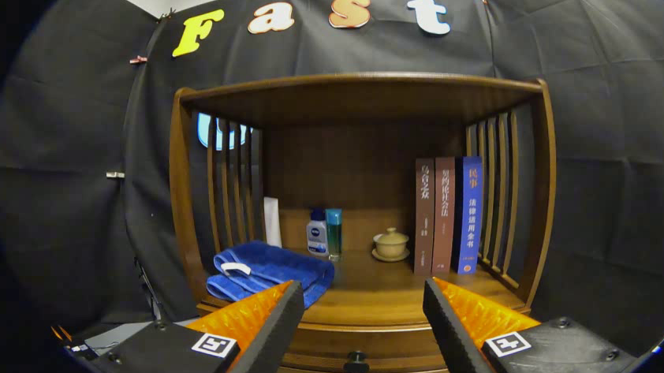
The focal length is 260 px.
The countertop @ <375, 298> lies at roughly 15.7 inches from the camera.
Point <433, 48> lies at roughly 36.8 inches from the camera.
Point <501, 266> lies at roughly 14.9 inches from the camera.
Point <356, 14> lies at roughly 38.1 inches from the camera.
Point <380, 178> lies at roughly 25.2 inches from the camera.
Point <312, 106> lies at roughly 16.9 inches from the camera.
